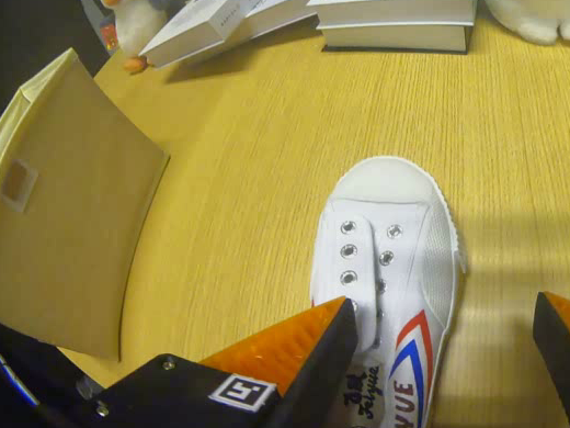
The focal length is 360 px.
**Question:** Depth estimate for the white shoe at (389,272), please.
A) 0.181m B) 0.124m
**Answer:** A)

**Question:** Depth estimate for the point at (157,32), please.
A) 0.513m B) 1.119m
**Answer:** A)

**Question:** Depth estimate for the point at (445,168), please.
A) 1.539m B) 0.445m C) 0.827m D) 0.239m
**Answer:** D)

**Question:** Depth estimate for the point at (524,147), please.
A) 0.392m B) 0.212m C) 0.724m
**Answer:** B)

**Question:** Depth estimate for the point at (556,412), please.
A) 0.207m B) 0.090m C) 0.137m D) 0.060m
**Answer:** C)

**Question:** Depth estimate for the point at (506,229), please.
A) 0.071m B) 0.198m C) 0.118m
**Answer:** B)

